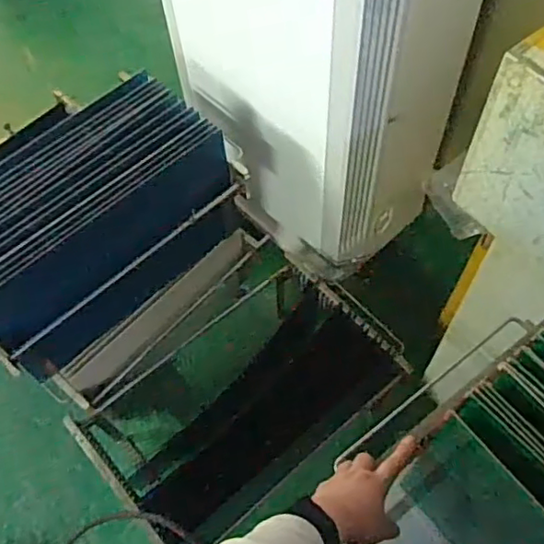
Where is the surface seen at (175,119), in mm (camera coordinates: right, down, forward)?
(-199, -314, 1259)

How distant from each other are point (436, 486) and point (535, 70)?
643 millimetres

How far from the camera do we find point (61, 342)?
138.4 cm

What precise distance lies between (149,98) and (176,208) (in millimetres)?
229

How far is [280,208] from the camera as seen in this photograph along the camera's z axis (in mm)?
1661

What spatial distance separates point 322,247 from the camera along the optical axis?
5.198ft

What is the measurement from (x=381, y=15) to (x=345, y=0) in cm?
6.6

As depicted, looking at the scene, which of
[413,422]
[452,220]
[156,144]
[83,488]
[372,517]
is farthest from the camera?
[83,488]

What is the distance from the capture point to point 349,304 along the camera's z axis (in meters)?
1.490

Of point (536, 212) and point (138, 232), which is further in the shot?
point (138, 232)

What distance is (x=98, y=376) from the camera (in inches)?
55.59

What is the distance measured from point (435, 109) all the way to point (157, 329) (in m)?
0.871

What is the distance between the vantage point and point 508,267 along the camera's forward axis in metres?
0.884

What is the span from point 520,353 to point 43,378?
1.063 metres

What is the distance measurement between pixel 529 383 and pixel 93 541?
1210 mm

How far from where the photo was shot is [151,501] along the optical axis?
1323mm

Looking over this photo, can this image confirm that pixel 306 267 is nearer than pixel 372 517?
No

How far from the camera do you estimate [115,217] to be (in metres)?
1.229

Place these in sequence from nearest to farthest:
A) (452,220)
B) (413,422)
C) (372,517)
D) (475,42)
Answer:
1. (372,517)
2. (413,422)
3. (452,220)
4. (475,42)

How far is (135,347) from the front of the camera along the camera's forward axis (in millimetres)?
1468

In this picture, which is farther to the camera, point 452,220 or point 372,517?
point 452,220

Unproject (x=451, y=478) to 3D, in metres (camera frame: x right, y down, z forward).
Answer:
(0.288, 0.331, 0.970)

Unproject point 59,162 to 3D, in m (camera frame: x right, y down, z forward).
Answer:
(-0.424, -0.218, 1.217)
